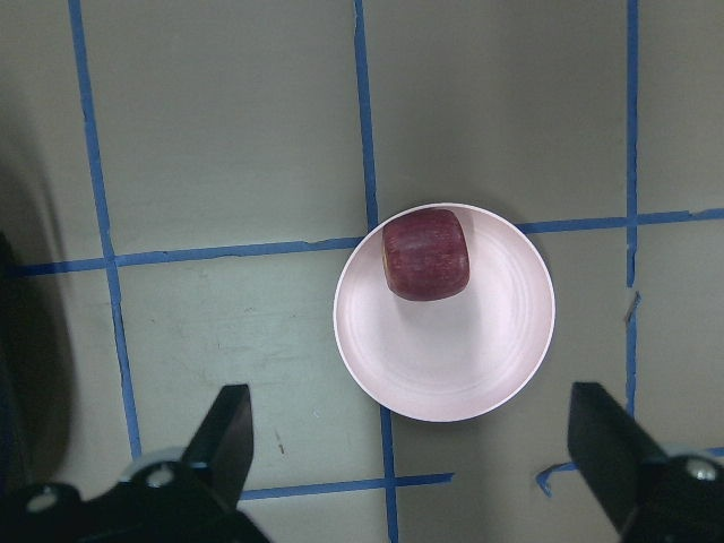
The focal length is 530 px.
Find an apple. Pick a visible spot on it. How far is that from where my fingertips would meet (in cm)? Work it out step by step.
Where the fingertips would meet: pixel (409, 397), depth ≈ 15.9 cm
Apple: pixel (425, 263), depth ≈ 40.3 cm
Forward = object depth - fingertip depth = 40.3 - 15.9 = 24.4 cm
Right of the fingertips ≈ 3.0 cm
Down from the fingertips ≈ -4.4 cm
Straight-line distance = sqrt(forward^2 + right^2 + down^2) = sqrt(24.4^2 + 3.0^2 + (-4.4)^2) = 25.0 cm
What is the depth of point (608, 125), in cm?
47.4
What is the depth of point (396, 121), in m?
0.465
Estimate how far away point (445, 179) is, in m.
0.474
